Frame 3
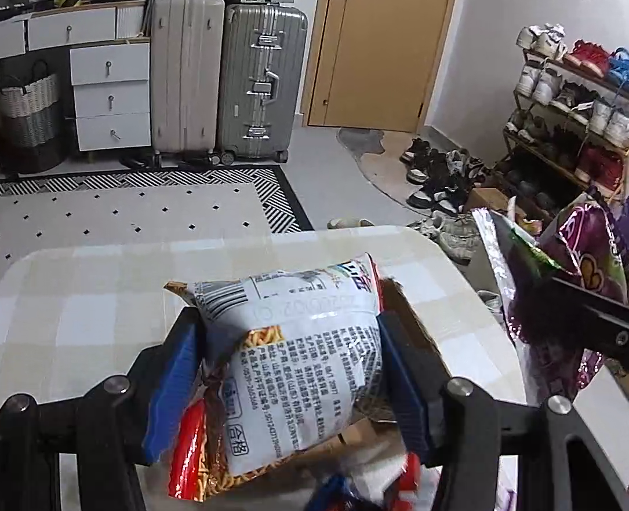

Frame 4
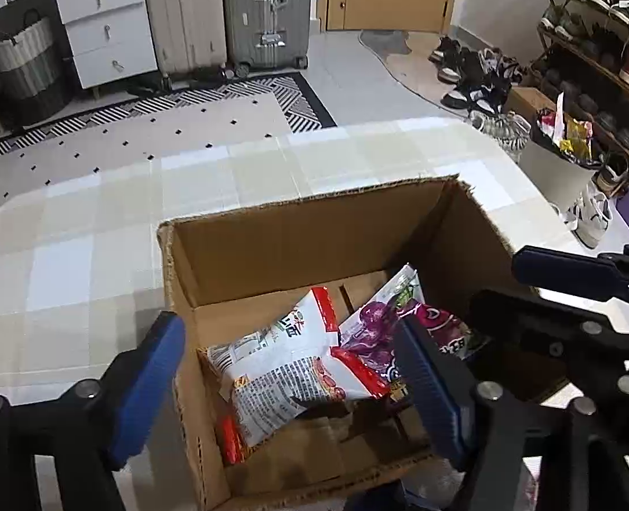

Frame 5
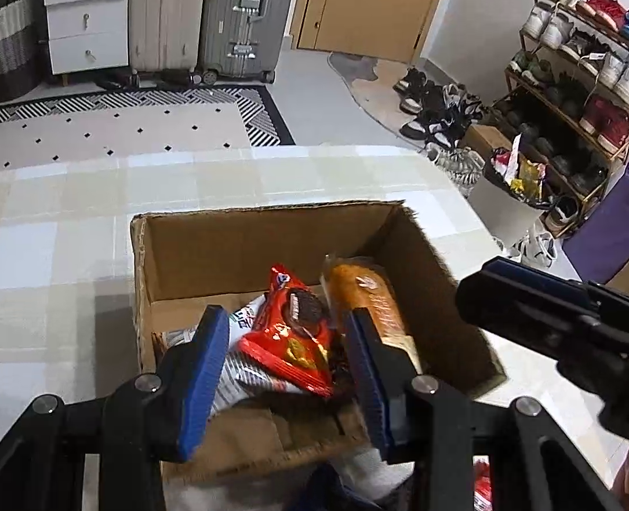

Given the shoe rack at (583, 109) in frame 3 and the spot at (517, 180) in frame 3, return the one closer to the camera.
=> the shoe rack at (583, 109) in frame 3
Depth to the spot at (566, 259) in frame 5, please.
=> 157.1 centimetres
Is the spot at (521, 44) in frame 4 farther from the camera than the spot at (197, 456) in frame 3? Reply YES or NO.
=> YES
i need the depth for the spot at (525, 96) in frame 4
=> 144.5 centimetres
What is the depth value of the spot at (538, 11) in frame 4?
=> 168.2 centimetres
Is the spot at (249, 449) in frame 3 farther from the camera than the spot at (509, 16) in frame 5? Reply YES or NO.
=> NO
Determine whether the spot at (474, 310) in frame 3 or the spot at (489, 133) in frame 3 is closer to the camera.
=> the spot at (474, 310) in frame 3
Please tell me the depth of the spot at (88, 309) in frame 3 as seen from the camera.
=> 44.6 centimetres
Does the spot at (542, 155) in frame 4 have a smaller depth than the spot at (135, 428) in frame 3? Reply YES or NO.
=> NO
